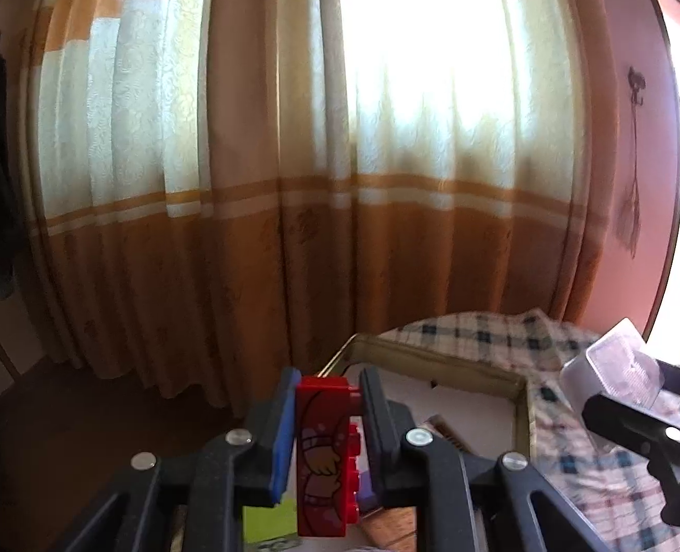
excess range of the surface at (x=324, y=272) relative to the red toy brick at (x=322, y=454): 65.4 cm
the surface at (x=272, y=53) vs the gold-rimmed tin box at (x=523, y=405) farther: the surface at (x=272, y=53)
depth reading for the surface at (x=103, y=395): 96.3 cm
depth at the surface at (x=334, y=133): 61.6 cm
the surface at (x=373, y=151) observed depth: 61.3 cm
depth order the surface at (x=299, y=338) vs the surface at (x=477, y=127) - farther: the surface at (x=299, y=338)
